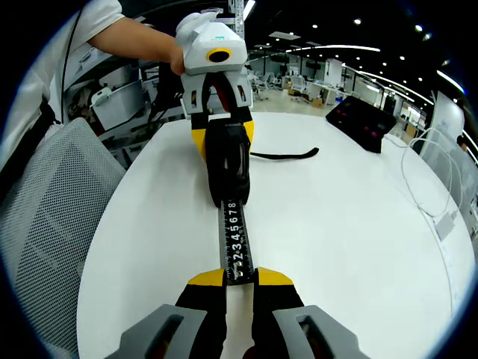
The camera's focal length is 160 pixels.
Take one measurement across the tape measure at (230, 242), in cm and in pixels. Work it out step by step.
Real span ≈ 2.4 cm
Endpoints: (221, 244), (248, 239)
Span in pixels = √((248 - 221)² + (244 - 239)²) = 27 px
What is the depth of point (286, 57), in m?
3.772
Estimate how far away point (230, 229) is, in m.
0.146
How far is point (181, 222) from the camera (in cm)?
17.0
